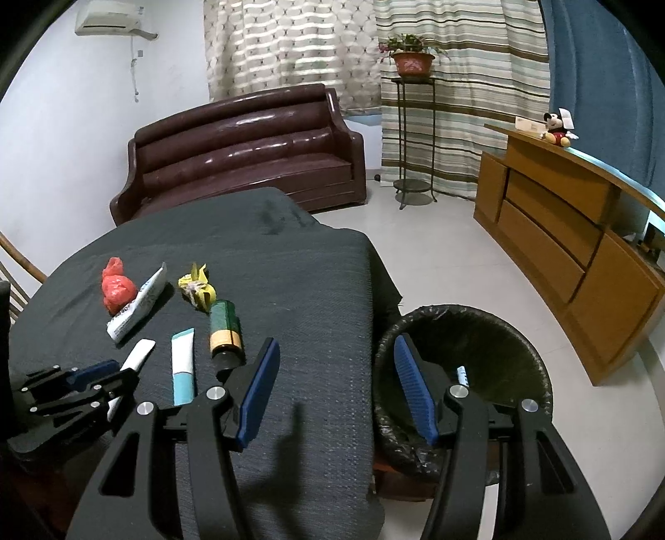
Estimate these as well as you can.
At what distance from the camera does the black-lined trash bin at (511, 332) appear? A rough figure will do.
28 cm, roughly.
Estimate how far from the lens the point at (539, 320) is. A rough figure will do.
That's 81 cm.
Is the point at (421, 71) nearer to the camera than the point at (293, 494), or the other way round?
Going with the point at (293, 494).
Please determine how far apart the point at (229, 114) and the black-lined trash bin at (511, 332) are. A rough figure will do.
Best guess: 221 cm.
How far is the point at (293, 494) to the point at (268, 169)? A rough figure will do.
About 182 cm, straight-line.
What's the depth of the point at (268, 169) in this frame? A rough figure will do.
It's 162 cm away.
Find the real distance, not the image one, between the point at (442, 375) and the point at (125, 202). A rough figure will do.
It comes to 201 cm.
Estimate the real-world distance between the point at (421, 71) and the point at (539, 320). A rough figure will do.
Close to 152 cm.
